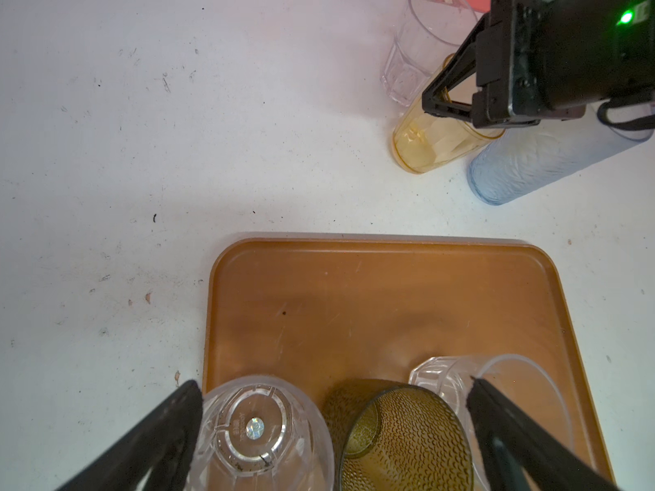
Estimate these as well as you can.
Let me know the depth of point column 648, row 326.
a) 349 mm
b) 211 mm
a
Which is closer: point column 495, row 43, point column 390, row 283?
a) point column 390, row 283
b) point column 495, row 43
b
How far does point column 648, row 326 sit from point column 506, row 302?
a) 403 mm
b) 230 mm
b
please estimate depth for point column 247, row 262
a) 905 mm
b) 473 mm
c) 247 mm
d) 129 mm
c
What's the 3D distance point column 390, row 283 to point column 247, row 262?
a) 138 mm
b) 70 mm
c) 36 mm
a
What's the depth of point column 267, row 467 in this frame?
a) 205 mm
b) 43 mm
c) 94 mm
d) 448 mm
a
